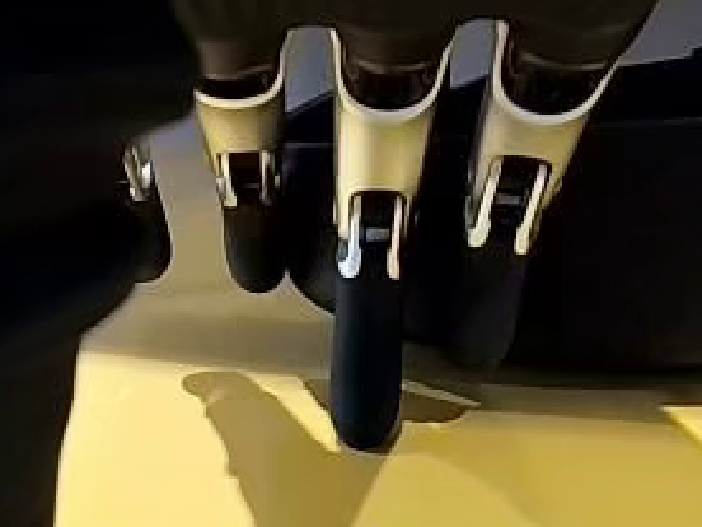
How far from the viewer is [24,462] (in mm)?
61

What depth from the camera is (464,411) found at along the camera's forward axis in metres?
0.168

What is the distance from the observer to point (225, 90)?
15.1cm

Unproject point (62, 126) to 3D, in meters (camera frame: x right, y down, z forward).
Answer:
(-0.018, -0.008, 0.052)

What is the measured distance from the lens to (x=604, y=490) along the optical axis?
14.7 centimetres

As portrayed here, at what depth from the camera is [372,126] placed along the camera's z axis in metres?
0.137

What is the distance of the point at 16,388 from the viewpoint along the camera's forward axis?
57mm

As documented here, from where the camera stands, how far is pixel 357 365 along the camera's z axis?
148mm

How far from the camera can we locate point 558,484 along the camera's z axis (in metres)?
0.149

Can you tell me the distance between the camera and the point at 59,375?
6.1 cm
